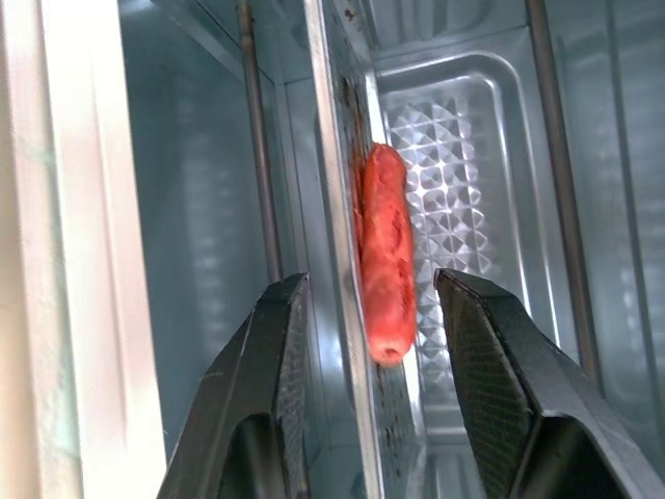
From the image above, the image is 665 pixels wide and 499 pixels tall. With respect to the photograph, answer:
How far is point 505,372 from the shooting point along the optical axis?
0.063 metres

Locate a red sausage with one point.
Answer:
(388, 251)

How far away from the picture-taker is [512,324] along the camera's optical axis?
0.229ft

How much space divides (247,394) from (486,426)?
41mm

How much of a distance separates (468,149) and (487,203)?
1.59 inches

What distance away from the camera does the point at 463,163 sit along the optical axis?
0.286m

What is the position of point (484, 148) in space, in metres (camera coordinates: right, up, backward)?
(0.110, 0.070, -0.283)

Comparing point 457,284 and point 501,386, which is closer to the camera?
point 501,386

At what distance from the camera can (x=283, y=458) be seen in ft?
0.204

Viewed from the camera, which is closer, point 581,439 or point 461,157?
point 581,439

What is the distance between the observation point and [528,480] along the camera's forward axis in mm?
61

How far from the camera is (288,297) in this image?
8.1cm

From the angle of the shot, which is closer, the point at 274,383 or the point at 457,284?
the point at 274,383

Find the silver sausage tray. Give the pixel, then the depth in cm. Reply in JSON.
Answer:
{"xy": [467, 155], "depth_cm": 28.6}

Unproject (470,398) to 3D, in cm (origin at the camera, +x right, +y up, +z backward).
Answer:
(2.7, -2.9, -7.7)

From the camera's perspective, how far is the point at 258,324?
74 mm

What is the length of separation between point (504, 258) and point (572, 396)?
23.8 cm

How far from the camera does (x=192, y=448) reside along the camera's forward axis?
0.058m
